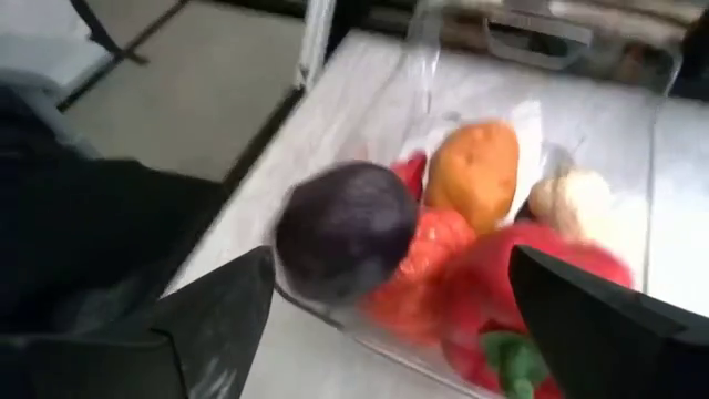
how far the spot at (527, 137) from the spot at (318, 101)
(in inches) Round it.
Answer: 7 inches
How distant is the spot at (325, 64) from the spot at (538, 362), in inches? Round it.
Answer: 13 inches
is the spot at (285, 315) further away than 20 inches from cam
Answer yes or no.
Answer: no
